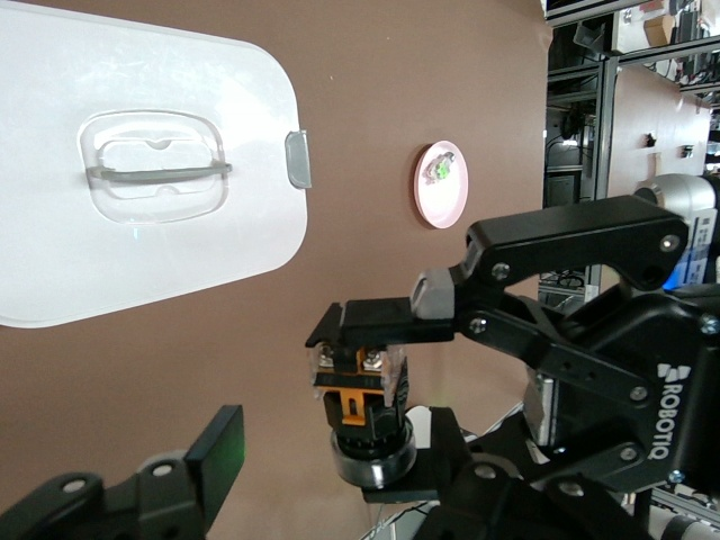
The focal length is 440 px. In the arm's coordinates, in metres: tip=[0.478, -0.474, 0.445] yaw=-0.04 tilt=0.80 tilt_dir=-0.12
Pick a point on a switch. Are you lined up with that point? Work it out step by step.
Switch: pixel (360, 387)
Spot straight below the gripper: (336, 439)
Offset right in the picture ≈ -0.005 m (as if seen from straight overhead; perspective puts the point's pixel right of the landing spot)
Offset up in the picture ≈ 0.028 m
Picture right, in the arm's axes = (cos(yaw), sin(yaw)) = (cos(-0.04), sin(-0.04)) = (0.999, -0.040)
Picture up, in the arm's axes = (-sin(yaw), cos(yaw)) = (0.040, 0.999)
Move = offset right * picture right + offset up * picture up = -0.005 * (0.999, -0.040) + 0.028 * (0.040, 0.999) = (-0.004, 0.028) m
Target = tip + move = (0.478, -0.474) + (-0.004, 0.028) = (0.474, -0.446) m
Length of the move = sqrt((-0.004)^2 + 0.028^2) = 0.028 m
Lined up (within 0.02 m)? 0.028 >= 0.02, so no
